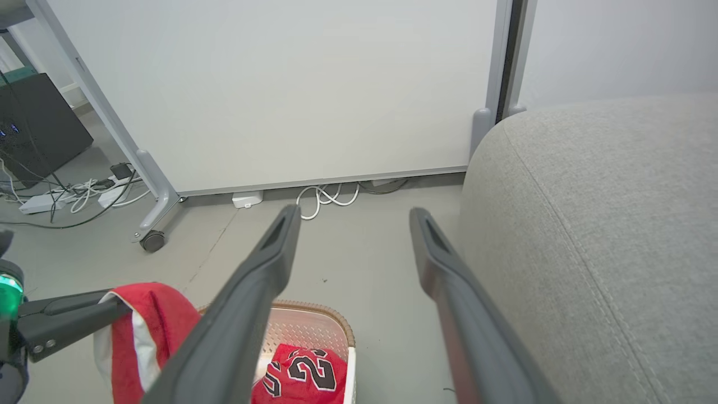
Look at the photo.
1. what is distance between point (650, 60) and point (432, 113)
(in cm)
I'd say 47.5 cm.
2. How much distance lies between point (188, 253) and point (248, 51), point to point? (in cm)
roughly 56.1 cm
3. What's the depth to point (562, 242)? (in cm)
22.1 cm from the camera.
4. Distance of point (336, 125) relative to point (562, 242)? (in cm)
That's roughly 57.7 cm.
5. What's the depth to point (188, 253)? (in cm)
76.9 cm, roughly.
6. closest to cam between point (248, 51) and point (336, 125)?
Pretty sure it's point (248, 51).
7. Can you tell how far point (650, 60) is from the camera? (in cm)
Somewhere near 54.4 cm.
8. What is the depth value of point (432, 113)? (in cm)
It's 66.7 cm away.
